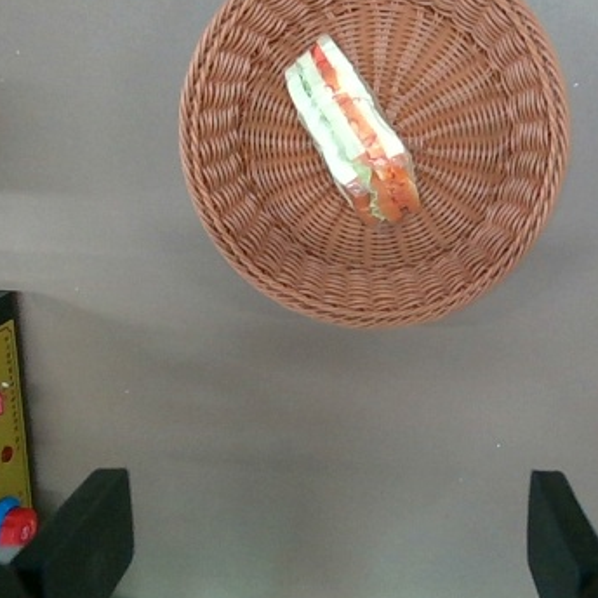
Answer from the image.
Query: Work out which of the sandwich and the round reddish-brown basket is closer to the camera.
Result: The sandwich, by the look of it.
Query: Estimate the sandwich's real width, not how big it looks in the image.
Result: Roughly 4.9 cm.
Query: The length of the sandwich is what?
Result: I make the sandwich about 15.1 cm.
